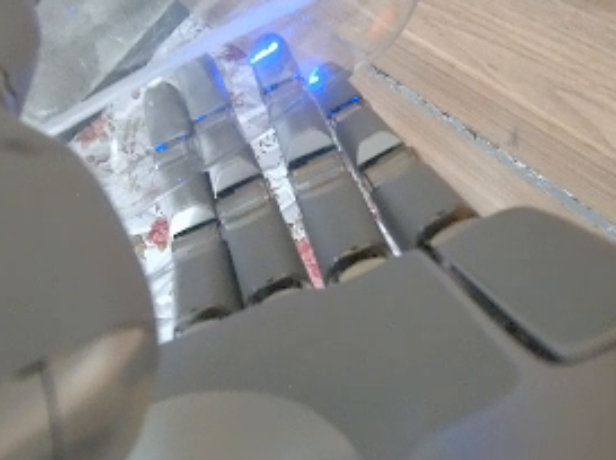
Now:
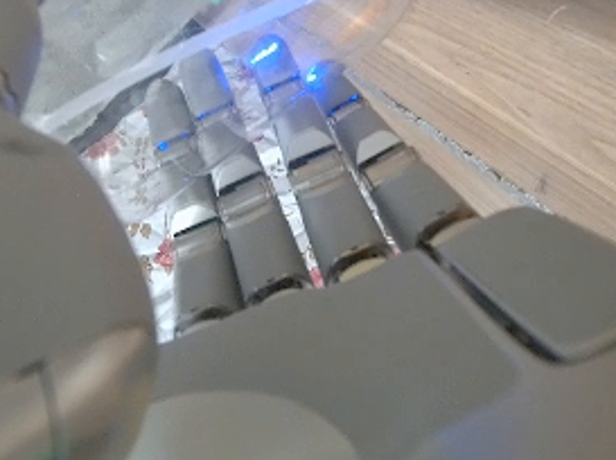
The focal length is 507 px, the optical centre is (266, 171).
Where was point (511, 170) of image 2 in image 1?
[485, 127]
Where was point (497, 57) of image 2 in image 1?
[466, 16]
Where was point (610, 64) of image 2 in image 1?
[565, 14]
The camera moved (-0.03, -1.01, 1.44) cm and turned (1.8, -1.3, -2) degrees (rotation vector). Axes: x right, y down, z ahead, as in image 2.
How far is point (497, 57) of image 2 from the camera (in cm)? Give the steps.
Match in image 1: (466, 16)
Lens distortion: small, but non-square pixels can throw off triangulation
Depth by eye ≈ 22.2 cm
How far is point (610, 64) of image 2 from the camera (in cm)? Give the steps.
Match in image 1: (565, 14)
Lens distortion: small, but non-square pixels can throw off triangulation
Depth by eye ≈ 17.0 cm
